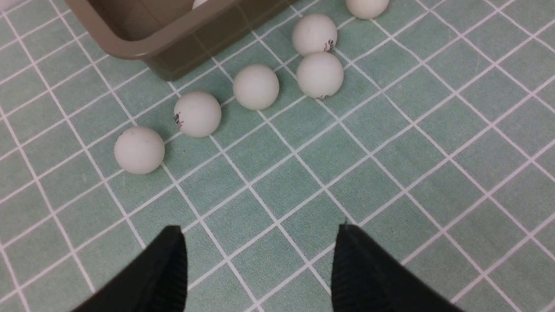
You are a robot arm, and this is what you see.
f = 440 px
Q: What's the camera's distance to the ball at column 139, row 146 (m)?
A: 0.352m.
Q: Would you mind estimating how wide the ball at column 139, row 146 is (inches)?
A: 1.6in.
